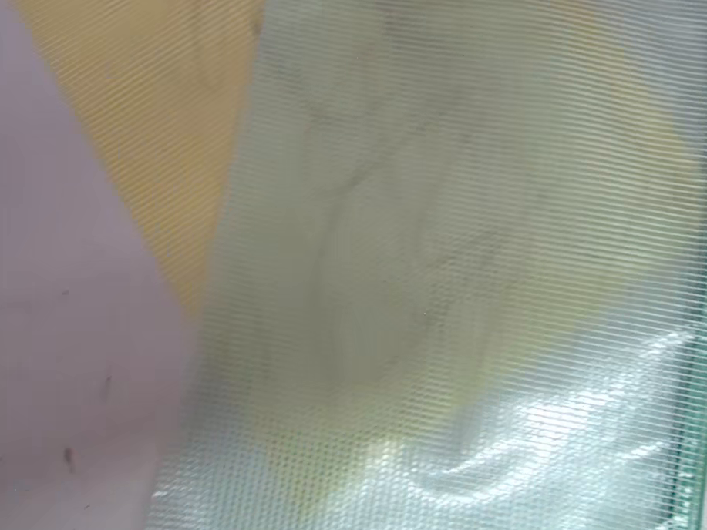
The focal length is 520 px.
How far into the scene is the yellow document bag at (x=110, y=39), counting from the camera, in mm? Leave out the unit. 278
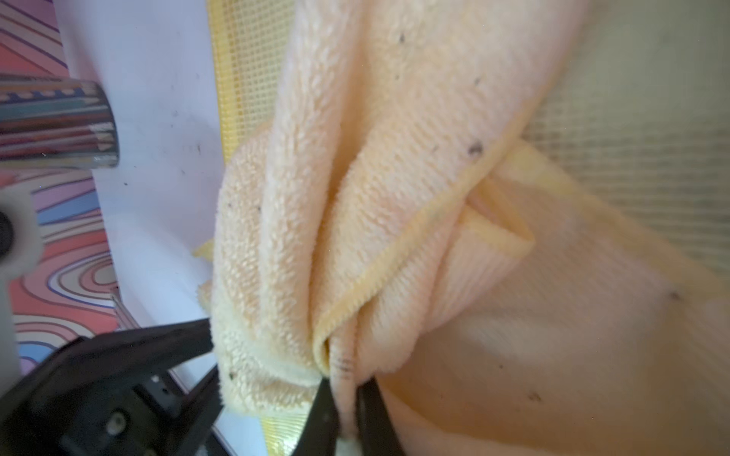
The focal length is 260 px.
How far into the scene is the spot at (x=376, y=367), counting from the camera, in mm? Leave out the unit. 80
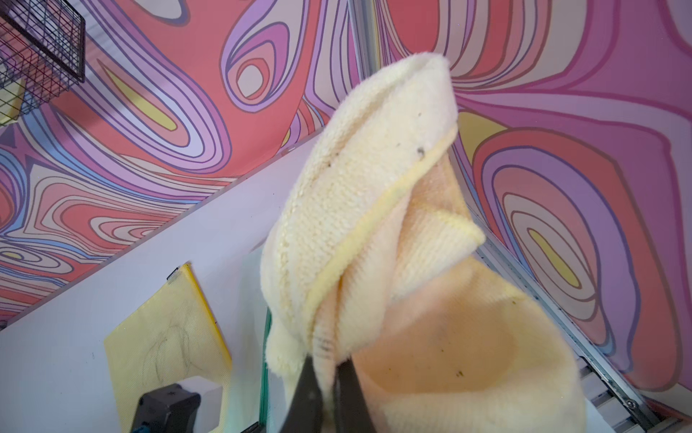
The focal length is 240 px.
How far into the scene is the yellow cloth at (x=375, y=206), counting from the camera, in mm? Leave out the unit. 76
